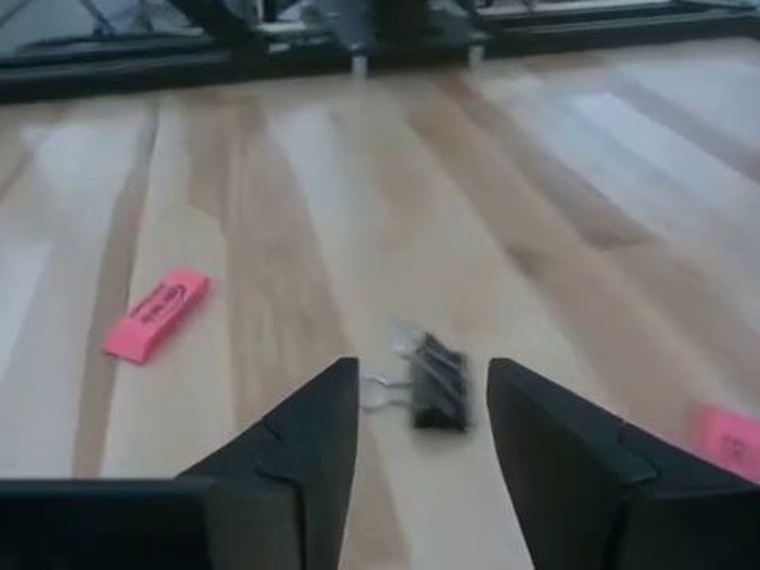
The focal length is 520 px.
Given the gripper's current pointing direction, how far ahead of the fingertips is the small black clip at (x=434, y=388)? Round it. Don't use digits.
Two inches
Is the pointing axis of your fingers within 0.9 inches of the small black clip at (x=434, y=388)? Yes or no?
No
